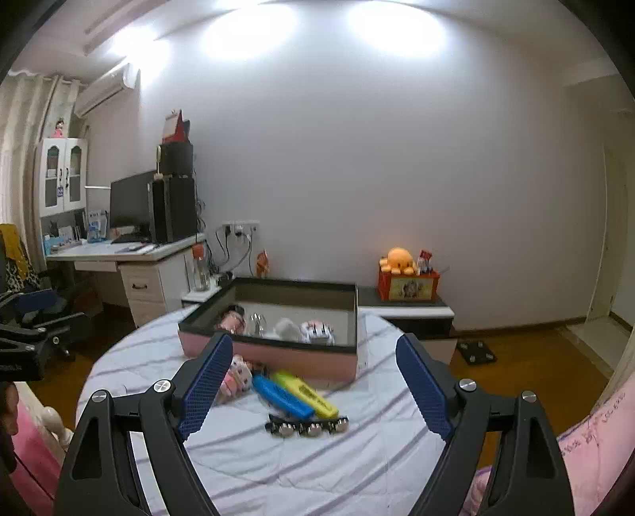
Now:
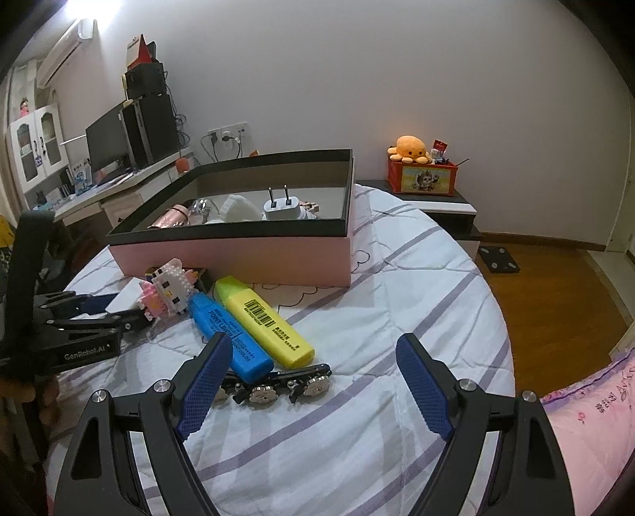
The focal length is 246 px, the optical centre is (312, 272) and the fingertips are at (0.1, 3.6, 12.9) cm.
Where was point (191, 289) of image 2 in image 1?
[251, 373]
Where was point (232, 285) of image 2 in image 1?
[286, 376]
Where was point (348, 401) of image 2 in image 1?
[356, 434]
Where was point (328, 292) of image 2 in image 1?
[343, 383]
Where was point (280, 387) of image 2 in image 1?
[324, 426]
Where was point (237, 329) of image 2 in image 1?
[294, 398]
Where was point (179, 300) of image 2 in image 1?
[247, 381]
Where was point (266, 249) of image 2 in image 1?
[310, 358]
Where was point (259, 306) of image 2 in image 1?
[306, 388]
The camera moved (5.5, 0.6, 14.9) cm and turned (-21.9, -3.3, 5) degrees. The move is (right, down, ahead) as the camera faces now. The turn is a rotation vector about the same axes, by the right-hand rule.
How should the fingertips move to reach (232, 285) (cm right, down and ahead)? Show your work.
Match in image 1: (286, 376)
Lens distortion: small
Corrected for the turn = (286, 376) rotated by (21.9, 3.3, -5) degrees = (306, 277)
Parallax in x = 306 - 232 = 74 px
Pixels from centre = 306 - 312 = -6 px
Depth = (focal length * move right - pixels from centre * move ahead) / parallax = (246 * 5.5 - (-6) * 14.9) / 74 = (1353 - (-89.4)) / 74 = 1442.4 / 74 = 19.5 cm
Right of the camera ≈ -6.6 cm
Down from the camera ≈ 1.1 cm
Offset = (right, down, depth) - fingertips = (-6.6, 1.1, 19.5) - (0.1, 3.6, 12.9) = (-6.7, -2.5, 6.6) cm
Between the fingers? no
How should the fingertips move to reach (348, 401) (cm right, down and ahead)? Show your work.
Match in image 1: (356, 434)
Lens distortion: too large to triangulate
Depth ≈ 12.0 cm
Right of the camera ≈ 1.9 cm
Down from the camera ≈ 7.1 cm
Offset = (right, down, depth) - fingertips = (1.9, 7.1, 12.0) - (0.1, 3.6, 12.9) = (1.8, 3.5, -0.9) cm
Between the fingers? no
